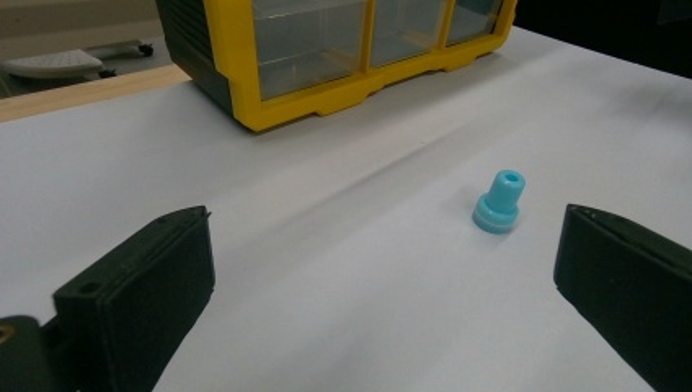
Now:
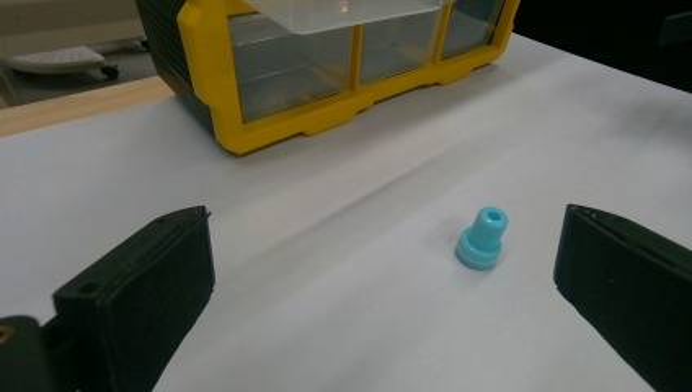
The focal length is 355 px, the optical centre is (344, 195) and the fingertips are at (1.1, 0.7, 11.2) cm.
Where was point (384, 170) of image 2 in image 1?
[397, 146]
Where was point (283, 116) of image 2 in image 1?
[297, 95]
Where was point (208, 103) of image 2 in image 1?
[228, 77]
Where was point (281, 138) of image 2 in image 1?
[297, 116]
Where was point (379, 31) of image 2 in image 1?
[385, 20]
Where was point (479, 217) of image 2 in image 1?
[497, 179]
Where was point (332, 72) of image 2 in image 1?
[342, 56]
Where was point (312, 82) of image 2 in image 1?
[323, 66]
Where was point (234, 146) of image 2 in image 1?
[252, 122]
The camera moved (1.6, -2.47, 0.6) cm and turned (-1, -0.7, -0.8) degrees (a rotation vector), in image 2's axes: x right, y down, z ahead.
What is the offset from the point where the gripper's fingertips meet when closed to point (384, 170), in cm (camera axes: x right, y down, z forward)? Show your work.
Same point in image 1: (397, 146)
Lens distortion: small
Corrected for the turn = (397, 146) rotated by (1, 0.7, 0.8) degrees = (402, 140)
Shift in y = 140 - 170 = -30 px
Pixels from centre = 140 - 195 = -55 px
Depth = (focal length · move down - pixels from centre · move ahead) / shift = (355 · (-2.47) - (-55) · 0.6) / (-30) = (-876.85 - (-33)) / (-30) = -843.85 / (-30) = 28.1 cm
Right of the camera = (x - centre x) · depth / focal length = (384 - 344) · 28.1 / 355 = 3.2 cm
Down from the camera = (y - centre y) · depth / focal length = (170 - 195) · 28.1 / 355 = -2.0 cm
From the fingertips = (right, down, depth) - fingertips = (3.2, -2.0, 28.1) - (1.1, 0.7, 11.2) = (2.1, -2.7, 16.9) cm
Between the fingers? no
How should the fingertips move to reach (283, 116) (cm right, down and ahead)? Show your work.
Same point in image 1: (297, 95)
Lens distortion: small
Corrected for the turn = (297, 95) rotated by (1, 0.7, 0.8) degrees = (303, 88)
Shift in y = 88 - 116 = -28 px
Pixels from centre = 88 - 195 = -107 px
Depth = (focal length · move down - pixels from centre · move ahead) / shift = (355 · (-2.47) - (-107) · 0.6) / (-28) = (-876.85 - (-64.2)) / (-28) = -812.65 / (-28) = 29.0 cm
Right of the camera = (x - centre x) · depth / focal length = (283 - 344) · 29.0 / 355 = -5.0 cm
Down from the camera = (y - centre y) · depth / focal length = (116 - 195) · 29.0 / 355 = -6.5 cm
From the fingertips = (right, down, depth) - fingertips = (-5.0, -6.5, 29.0) - (1.1, 0.7, 11.2) = (-6.1, -7.2, 17.8) cm
Between the fingers? no
